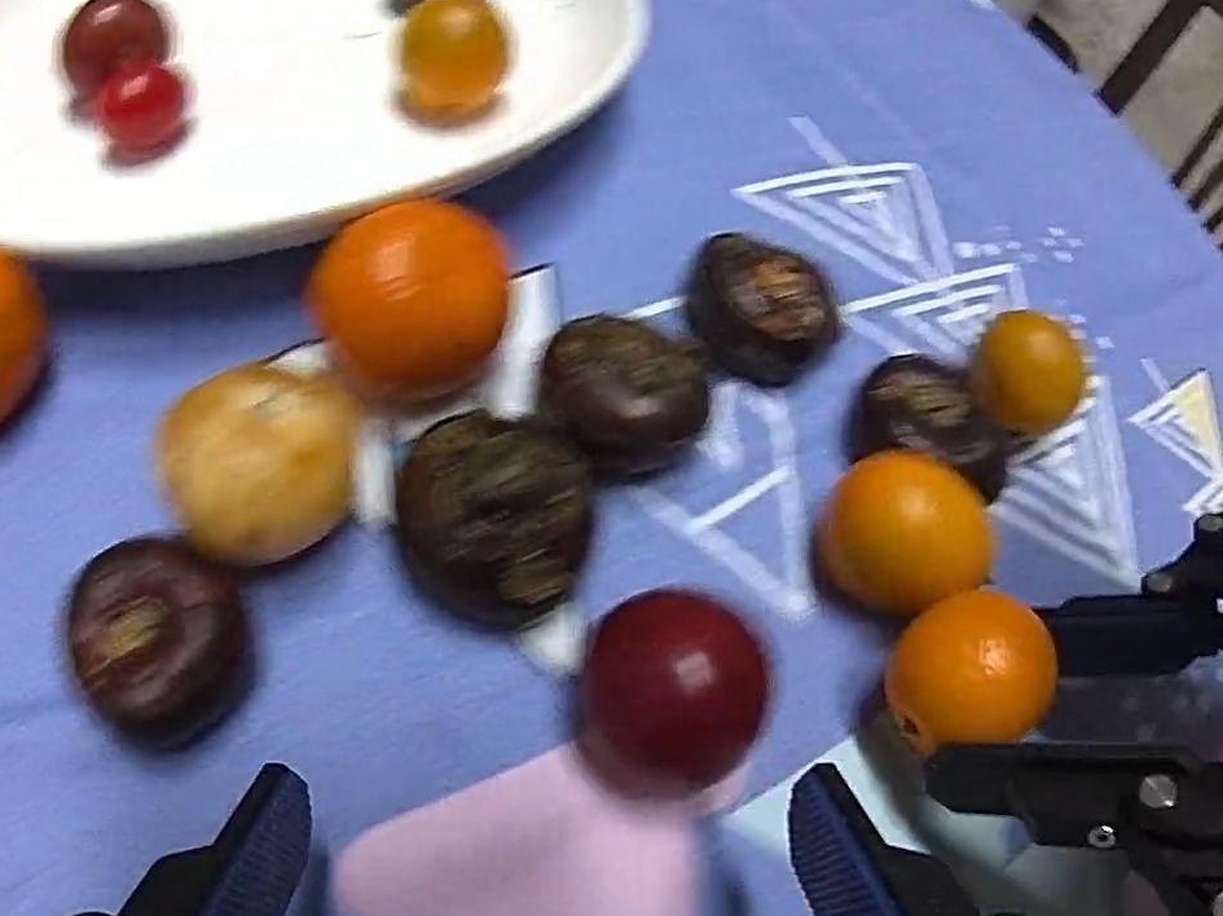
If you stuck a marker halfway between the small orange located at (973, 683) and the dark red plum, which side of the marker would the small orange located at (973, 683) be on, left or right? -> right
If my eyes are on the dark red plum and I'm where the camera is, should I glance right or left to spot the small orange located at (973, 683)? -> right
